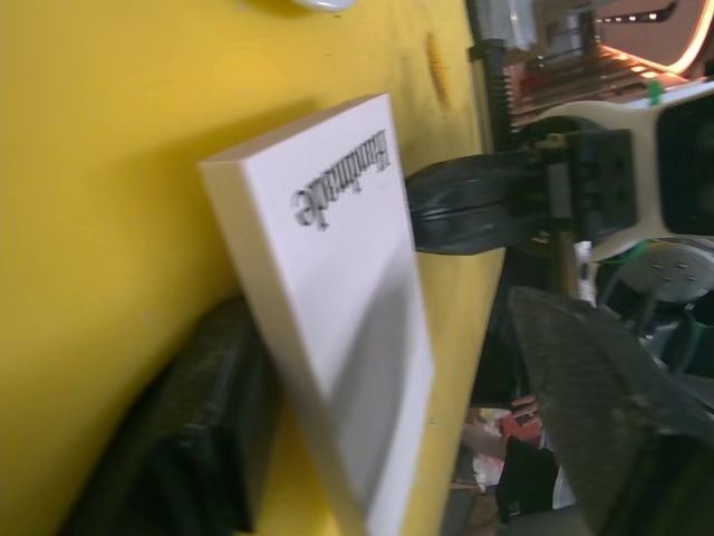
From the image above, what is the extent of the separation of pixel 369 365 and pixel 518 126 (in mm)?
134

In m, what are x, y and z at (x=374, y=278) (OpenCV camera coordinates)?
(0.003, 0.002, 0.094)

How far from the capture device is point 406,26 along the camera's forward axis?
0.184 meters

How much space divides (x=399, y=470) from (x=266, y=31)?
9.7 centimetres

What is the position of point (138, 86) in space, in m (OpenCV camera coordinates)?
(-0.033, -0.027, 0.065)

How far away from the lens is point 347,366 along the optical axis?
2.85 inches

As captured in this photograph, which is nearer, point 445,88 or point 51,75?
point 51,75

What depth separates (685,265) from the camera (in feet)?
0.787

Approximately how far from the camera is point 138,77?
2.55 inches

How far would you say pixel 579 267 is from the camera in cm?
15.6

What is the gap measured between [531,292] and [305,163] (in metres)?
0.052

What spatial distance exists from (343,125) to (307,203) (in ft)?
0.082

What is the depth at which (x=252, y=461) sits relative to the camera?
0.199ft

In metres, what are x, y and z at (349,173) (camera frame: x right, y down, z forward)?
(-0.002, -0.019, 0.087)

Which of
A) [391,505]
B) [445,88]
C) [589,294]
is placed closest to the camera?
[391,505]

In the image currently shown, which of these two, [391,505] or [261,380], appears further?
[391,505]

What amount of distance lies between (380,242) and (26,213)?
6.5 cm

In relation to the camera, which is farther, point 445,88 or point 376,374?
point 445,88

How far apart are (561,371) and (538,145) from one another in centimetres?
10.2

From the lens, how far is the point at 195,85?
0.243 ft

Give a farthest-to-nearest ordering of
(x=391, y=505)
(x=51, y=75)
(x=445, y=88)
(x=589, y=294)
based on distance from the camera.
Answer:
1. (x=445, y=88)
2. (x=589, y=294)
3. (x=391, y=505)
4. (x=51, y=75)

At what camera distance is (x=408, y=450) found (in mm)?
106

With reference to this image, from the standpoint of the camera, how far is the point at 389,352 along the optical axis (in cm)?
10.1
